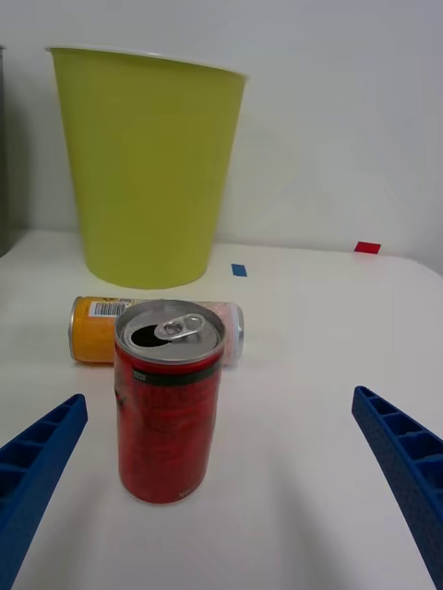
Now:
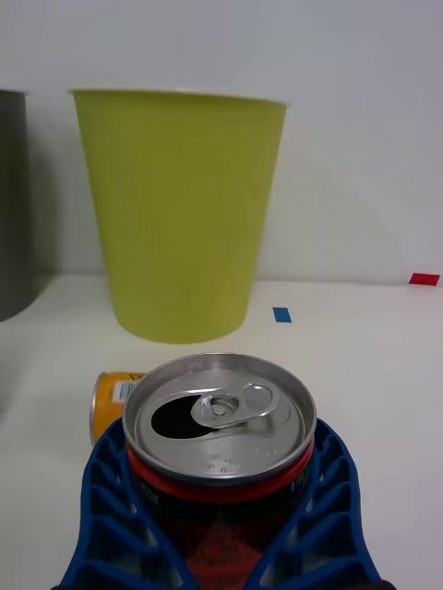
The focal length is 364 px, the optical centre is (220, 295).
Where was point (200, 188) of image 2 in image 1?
[167, 145]
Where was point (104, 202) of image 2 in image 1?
[80, 155]
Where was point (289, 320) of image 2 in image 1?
[245, 274]
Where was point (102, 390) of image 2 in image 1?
[79, 308]
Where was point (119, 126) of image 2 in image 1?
[96, 84]
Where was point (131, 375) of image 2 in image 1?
[105, 298]
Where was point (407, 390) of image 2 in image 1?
[338, 329]
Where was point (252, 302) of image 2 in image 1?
[213, 260]
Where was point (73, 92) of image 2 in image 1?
[51, 50]
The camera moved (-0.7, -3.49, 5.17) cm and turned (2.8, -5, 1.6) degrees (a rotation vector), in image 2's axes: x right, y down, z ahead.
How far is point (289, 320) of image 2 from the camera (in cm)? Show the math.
In image 1: (245, 274)
Lens distortion: small
Without the rotation = (245, 274) rotated by (-2.8, 5, -1.6) degrees = (277, 291)
Shift in y = 291 - 320 = -29 px
Pixels from centre = 291 - 295 = -4 px
Depth = (focal length * move down - pixels from centre * move ahead) / shift = (364 * (-3.49) - (-4) * 5.17) / (-29) = (-1270.36 - (-20.68)) / (-29) = -1249.68 / (-29) = 43.1 cm
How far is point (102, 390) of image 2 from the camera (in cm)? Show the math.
In image 1: (79, 308)
Lens distortion: small
Without the rotation = (79, 308) rotated by (-2.8, 5, -1.6) degrees = (115, 329)
Shift in y = 329 - 390 = -61 px
Pixels from centre = 329 - 295 = 34 px
Depth = (focal length * move down - pixels from centre * move ahead) / shift = (364 * (-3.49) - 34 * 5.17) / (-61) = (-1270.36 - 175.78) / (-61) = -1446.14 / (-61) = 23.7 cm
